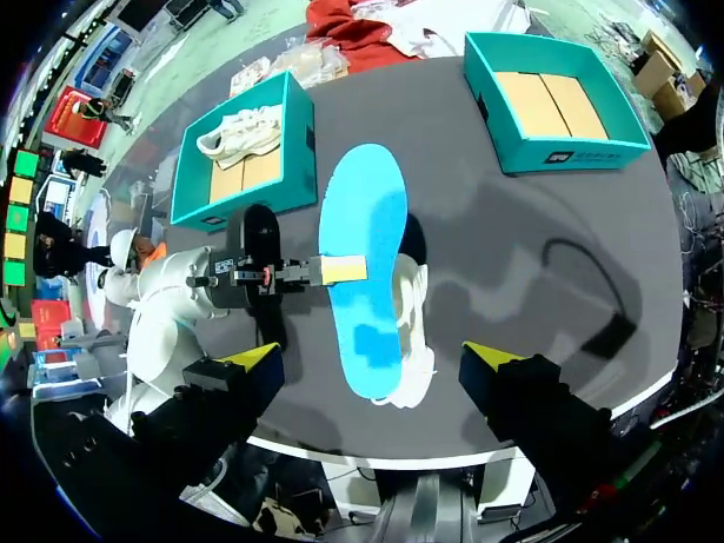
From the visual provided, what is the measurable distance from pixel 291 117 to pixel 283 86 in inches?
5.31

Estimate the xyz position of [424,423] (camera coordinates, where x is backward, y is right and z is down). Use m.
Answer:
(-0.455, 0.131, 0.329)

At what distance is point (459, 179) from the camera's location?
443 millimetres

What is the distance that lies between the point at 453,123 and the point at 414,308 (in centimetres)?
39.7

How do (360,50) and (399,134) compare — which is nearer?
(399,134)

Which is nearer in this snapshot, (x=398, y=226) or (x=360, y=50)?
(x=398, y=226)

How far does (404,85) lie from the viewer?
0.473 meters

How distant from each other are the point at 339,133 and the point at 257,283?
1.458 ft

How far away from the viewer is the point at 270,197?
45.5 centimetres

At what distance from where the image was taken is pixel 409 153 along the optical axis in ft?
1.547

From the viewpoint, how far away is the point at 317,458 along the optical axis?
1.762ft

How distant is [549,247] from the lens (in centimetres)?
39.1

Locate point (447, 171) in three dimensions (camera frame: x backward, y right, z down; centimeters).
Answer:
(-45.0, 17.2, -19.9)

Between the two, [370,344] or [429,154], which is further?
[429,154]

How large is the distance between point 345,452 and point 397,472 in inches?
8.17

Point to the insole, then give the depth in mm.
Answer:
(367, 211), 235 mm

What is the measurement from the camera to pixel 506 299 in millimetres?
417

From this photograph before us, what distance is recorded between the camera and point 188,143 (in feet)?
1.706
